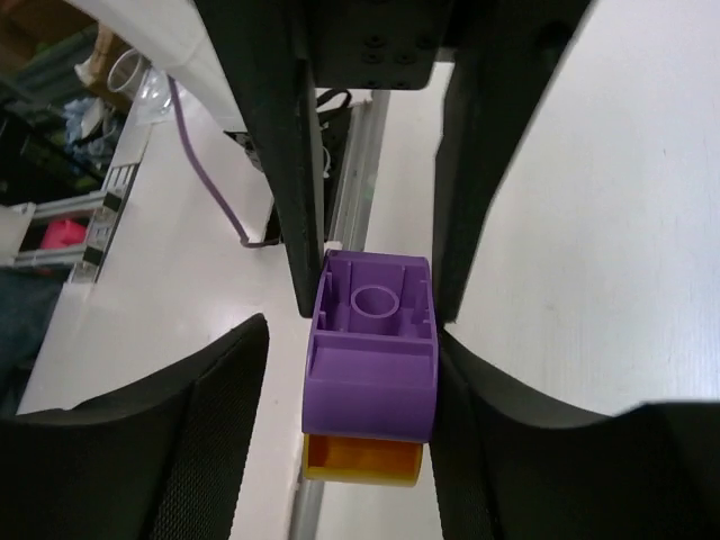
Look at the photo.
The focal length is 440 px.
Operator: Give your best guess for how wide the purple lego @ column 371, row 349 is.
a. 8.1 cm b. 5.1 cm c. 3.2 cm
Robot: c
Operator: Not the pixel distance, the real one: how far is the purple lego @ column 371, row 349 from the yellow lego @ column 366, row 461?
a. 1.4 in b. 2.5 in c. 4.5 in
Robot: a
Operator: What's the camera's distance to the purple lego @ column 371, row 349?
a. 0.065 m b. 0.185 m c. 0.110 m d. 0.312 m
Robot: c
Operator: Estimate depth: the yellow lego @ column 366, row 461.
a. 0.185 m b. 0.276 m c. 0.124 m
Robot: c
